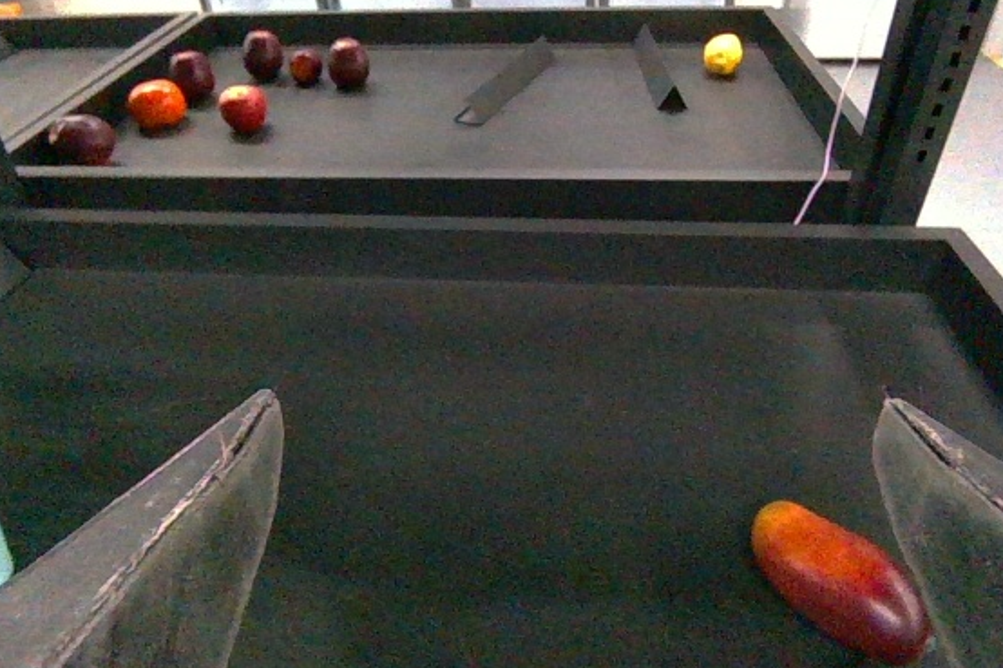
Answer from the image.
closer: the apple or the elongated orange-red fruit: The elongated orange-red fruit
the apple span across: 71 mm
